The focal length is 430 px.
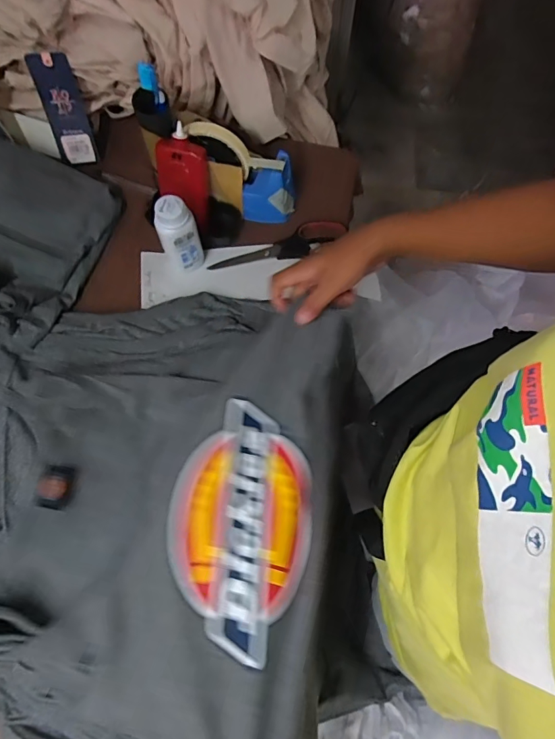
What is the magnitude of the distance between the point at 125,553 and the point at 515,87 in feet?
6.769

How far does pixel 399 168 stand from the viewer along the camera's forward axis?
158.4 centimetres

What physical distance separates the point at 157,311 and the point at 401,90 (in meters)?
1.540

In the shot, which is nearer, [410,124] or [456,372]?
[456,372]

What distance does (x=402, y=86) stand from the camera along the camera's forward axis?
1.588m

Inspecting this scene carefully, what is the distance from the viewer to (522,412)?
0.741 ft

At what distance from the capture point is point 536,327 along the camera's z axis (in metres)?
1.118

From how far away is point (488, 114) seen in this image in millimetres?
1674

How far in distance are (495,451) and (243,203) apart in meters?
0.447

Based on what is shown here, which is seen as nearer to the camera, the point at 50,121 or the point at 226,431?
the point at 226,431

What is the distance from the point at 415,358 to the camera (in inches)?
29.45

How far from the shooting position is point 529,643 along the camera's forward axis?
187 millimetres

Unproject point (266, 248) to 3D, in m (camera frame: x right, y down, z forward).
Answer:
(-0.014, -0.155, 0.571)

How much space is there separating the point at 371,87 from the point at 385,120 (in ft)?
0.446

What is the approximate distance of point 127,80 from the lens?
1.825ft

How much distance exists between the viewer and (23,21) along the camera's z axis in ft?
1.507

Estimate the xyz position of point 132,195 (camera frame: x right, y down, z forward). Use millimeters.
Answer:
(-192, -230, 596)

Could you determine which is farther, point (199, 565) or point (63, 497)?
point (63, 497)

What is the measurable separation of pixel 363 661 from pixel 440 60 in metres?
1.809

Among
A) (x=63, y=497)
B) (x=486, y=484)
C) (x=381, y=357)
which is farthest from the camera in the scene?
(x=381, y=357)

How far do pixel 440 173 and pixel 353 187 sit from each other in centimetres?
113.9

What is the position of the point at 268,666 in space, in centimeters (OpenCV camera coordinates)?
(-0.8, 25.6, 36.1)

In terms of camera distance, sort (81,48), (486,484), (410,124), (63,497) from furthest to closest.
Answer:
(410,124) > (81,48) > (63,497) > (486,484)
